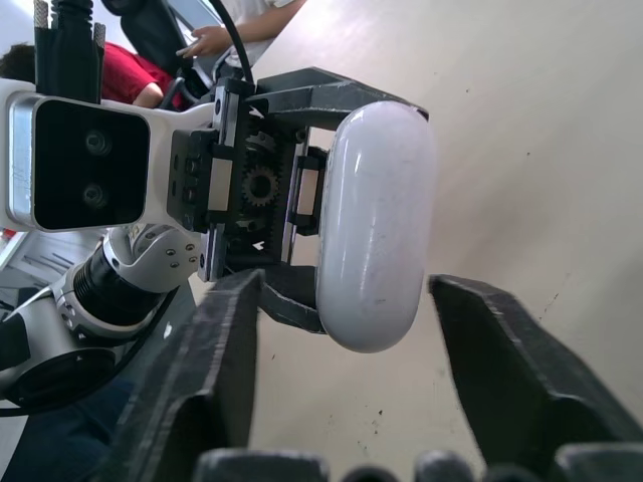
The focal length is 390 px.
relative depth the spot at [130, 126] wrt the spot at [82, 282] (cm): -12.5
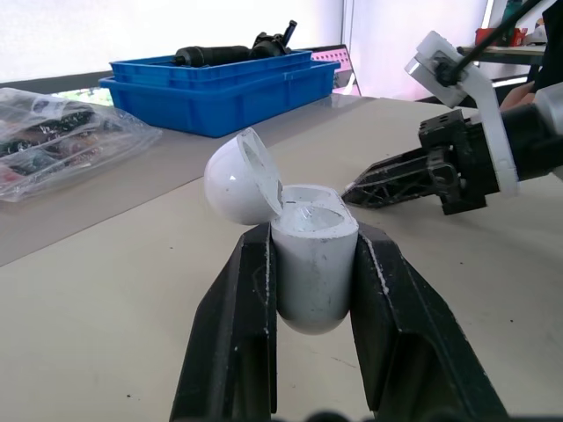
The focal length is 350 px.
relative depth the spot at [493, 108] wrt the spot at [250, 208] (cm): 11.3
